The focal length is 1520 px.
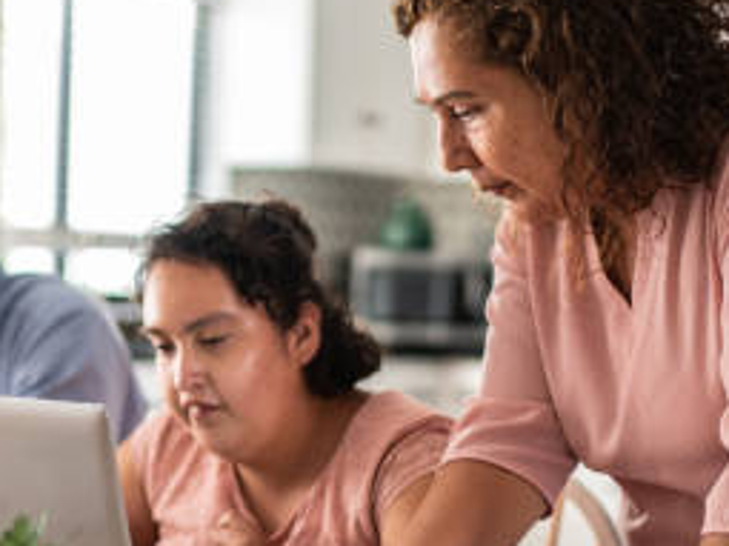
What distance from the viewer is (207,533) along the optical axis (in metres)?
1.73

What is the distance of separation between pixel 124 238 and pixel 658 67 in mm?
3468

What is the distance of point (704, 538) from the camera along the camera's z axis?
1142 mm

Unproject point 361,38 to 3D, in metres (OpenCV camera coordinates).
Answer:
(-0.01, -0.78, 5.13)

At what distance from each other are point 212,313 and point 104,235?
2.89 metres

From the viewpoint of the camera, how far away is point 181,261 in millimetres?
1736

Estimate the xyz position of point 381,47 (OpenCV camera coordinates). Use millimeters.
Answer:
(56, -762, 5219)

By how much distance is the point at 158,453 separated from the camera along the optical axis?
1.84 meters

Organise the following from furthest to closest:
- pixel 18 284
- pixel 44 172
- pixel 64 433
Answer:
pixel 44 172
pixel 18 284
pixel 64 433

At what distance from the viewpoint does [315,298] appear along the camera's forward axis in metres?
1.80

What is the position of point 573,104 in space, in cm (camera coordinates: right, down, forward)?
(17, -14, 125)

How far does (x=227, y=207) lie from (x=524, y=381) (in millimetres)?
502

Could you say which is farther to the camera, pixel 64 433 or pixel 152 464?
pixel 152 464

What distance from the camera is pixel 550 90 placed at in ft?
4.12

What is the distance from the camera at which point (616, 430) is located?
1378 mm

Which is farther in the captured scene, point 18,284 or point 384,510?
point 18,284

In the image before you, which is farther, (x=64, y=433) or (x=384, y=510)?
(x=384, y=510)

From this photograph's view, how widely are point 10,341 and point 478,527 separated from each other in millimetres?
992

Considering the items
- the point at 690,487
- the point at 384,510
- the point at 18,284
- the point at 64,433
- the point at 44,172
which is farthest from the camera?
the point at 44,172

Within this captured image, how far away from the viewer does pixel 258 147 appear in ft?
16.3

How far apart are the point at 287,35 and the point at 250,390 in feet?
11.0

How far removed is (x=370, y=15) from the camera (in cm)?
517

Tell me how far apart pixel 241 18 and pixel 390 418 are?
349 cm
